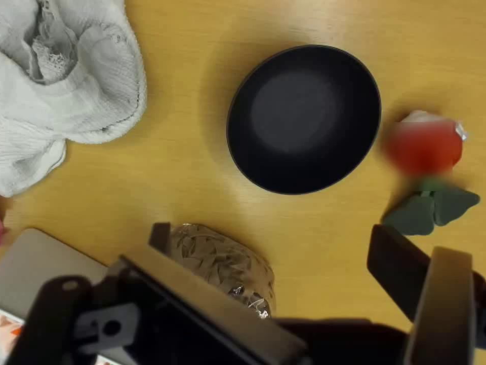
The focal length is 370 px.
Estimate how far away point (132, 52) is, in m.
0.408
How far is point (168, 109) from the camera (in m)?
0.459
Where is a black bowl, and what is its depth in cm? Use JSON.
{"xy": [306, 105], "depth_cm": 45.7}
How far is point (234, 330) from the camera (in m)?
0.081
